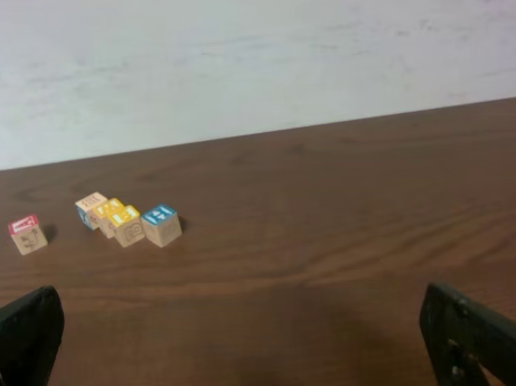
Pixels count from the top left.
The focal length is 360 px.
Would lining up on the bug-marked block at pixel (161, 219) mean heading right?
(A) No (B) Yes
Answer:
A
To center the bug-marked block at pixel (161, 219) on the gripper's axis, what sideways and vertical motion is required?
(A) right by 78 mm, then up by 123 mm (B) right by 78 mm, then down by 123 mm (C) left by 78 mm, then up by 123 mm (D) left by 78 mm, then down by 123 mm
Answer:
D
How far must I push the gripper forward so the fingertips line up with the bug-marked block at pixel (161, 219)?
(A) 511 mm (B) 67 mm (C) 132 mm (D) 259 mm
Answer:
D
